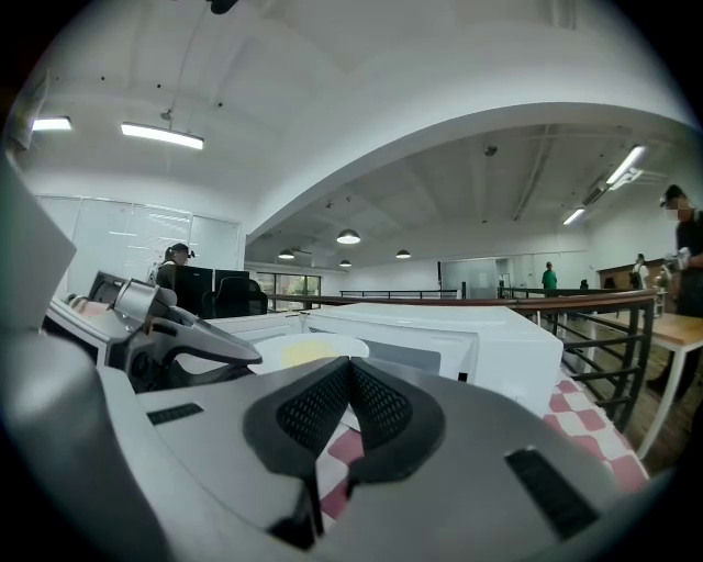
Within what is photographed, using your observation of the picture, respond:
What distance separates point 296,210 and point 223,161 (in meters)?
2.219

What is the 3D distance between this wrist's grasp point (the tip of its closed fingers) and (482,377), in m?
0.161

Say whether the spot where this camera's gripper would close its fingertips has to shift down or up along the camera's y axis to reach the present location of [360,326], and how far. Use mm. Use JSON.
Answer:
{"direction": "down", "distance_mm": 27}

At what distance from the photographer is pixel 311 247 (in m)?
5.702

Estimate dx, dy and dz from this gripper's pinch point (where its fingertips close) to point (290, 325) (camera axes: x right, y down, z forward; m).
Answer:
(-0.127, 0.044, 0.227)

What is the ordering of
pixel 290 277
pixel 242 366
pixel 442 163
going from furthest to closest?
1. pixel 290 277
2. pixel 442 163
3. pixel 242 366

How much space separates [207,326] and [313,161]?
6.990 ft

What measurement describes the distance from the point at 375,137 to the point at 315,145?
99.1 centimetres

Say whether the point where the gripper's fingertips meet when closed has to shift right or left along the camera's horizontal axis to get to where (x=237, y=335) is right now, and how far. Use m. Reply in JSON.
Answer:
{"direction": "left", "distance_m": 0.195}

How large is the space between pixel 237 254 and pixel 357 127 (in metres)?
2.856

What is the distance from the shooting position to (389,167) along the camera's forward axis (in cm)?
280.5

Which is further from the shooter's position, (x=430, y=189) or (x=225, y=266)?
(x=430, y=189)

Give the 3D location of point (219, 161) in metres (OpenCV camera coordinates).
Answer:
(-2.591, -2.272, 2.274)

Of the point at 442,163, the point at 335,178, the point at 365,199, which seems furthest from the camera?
the point at 365,199

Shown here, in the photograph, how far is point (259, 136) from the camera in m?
2.084

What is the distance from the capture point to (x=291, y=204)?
1936 mm

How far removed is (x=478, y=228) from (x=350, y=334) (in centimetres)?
583.7

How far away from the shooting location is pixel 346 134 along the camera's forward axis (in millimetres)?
1364

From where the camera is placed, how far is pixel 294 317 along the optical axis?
1.129 ft

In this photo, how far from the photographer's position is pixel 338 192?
11.133 ft

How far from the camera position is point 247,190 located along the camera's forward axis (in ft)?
9.347

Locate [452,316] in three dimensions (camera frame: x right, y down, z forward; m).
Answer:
(0.168, 0.063, 0.256)

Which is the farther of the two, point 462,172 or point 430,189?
point 430,189

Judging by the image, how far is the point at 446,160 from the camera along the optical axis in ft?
8.010

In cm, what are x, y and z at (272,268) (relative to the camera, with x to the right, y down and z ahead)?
(-273.1, -38.0, 529.3)

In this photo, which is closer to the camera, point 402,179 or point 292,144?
point 292,144

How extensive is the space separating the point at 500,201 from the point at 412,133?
4.110 m
